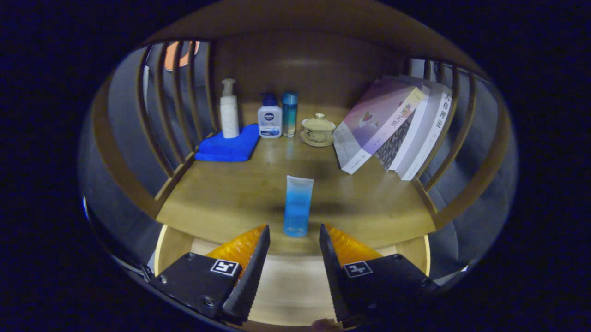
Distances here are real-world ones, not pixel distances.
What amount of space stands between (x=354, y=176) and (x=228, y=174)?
24.3 centimetres

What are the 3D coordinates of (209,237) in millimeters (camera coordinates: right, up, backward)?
(-124, -109, -156)

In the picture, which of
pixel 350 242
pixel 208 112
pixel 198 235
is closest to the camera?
pixel 350 242

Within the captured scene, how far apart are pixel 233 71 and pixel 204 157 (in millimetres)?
257

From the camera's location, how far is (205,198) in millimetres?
206

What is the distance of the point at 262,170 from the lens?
0.275m

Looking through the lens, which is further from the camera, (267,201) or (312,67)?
(312,67)

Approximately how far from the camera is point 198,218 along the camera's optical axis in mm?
175

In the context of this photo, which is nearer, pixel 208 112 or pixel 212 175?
pixel 212 175

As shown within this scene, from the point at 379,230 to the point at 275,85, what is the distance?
409mm

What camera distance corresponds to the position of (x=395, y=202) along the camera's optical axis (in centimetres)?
22.7

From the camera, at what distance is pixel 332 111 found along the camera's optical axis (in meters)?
0.363

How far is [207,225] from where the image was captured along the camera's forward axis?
16.9 centimetres

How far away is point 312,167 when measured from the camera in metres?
0.293

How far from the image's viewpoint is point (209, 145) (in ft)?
0.925

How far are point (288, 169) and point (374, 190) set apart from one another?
0.170 metres

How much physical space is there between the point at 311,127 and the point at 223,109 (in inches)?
8.75

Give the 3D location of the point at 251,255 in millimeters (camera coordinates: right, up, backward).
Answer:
(-35, -72, -85)

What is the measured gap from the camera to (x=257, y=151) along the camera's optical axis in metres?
0.326

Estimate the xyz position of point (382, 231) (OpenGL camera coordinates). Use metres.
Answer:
(0.126, -0.110, -0.180)

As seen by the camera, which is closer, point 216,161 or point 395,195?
point 395,195

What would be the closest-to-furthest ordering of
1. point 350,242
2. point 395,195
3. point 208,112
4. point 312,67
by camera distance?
point 350,242 < point 395,195 < point 312,67 < point 208,112

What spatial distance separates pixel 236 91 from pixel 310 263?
491 mm
